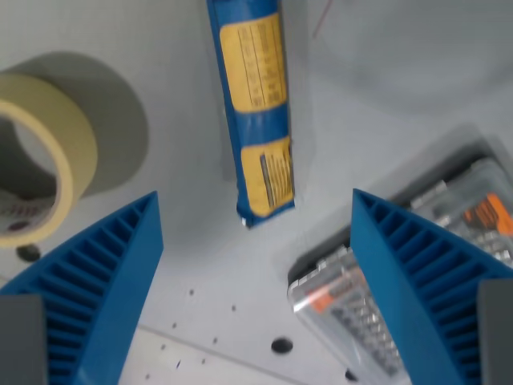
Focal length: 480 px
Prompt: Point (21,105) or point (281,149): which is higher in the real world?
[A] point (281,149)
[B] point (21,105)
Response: [B]

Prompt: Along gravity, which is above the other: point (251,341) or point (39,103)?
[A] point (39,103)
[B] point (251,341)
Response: [A]

